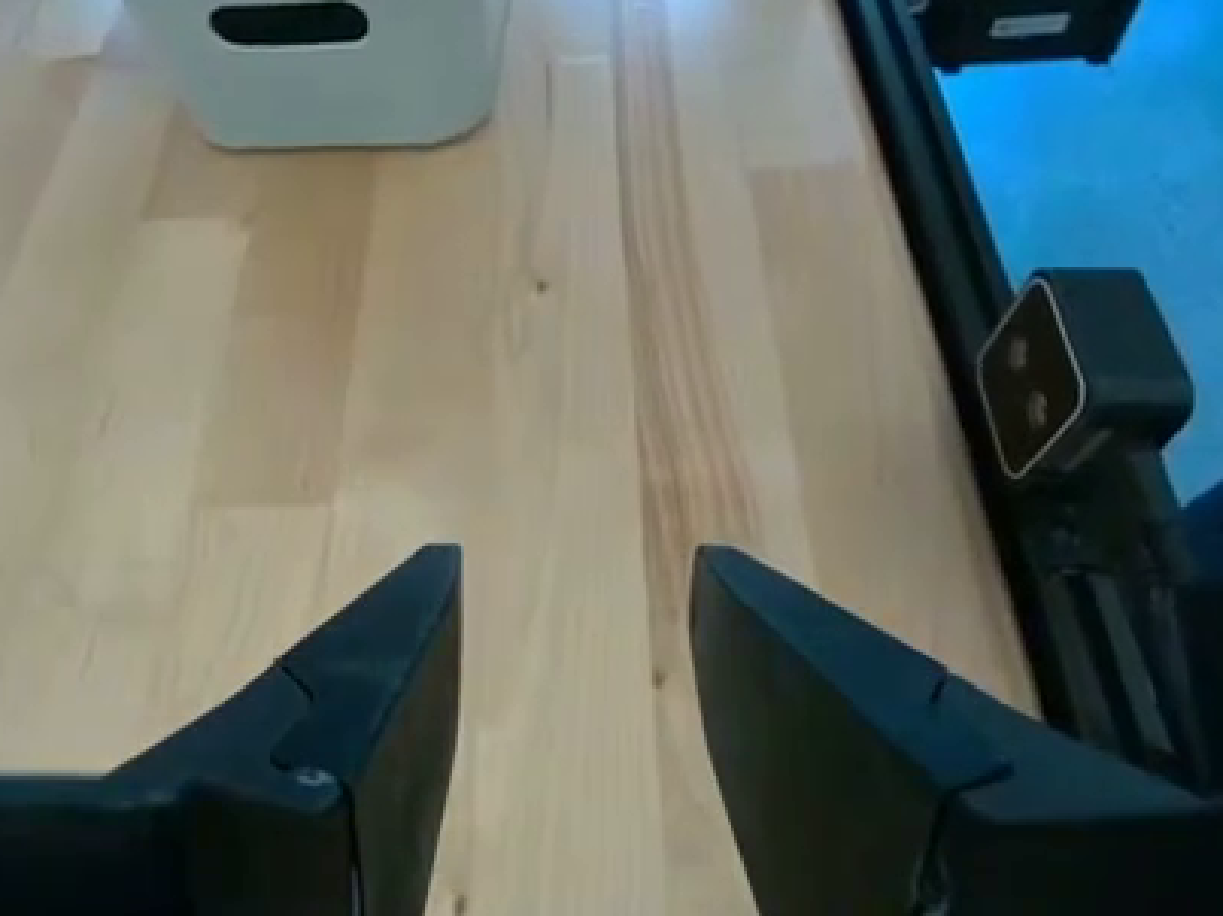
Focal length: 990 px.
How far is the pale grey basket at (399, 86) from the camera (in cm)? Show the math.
Actual size: about 13.3 cm
Edges: (132, 13), (505, 13)
Apparent size = 505 - 132 = 373 px
Depth = focal length * actual size / apparent size = 990 * 13.3 / 373 = 35.3 cm
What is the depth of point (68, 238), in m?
0.39
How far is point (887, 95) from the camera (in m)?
0.38
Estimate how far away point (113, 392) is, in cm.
33.8
